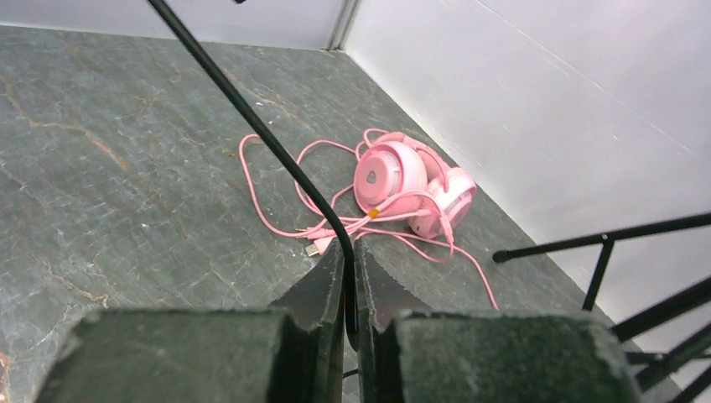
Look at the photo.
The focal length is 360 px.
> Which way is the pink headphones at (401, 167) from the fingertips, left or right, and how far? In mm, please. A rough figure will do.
59 mm to the right
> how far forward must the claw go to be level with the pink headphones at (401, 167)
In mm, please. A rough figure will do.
228 mm
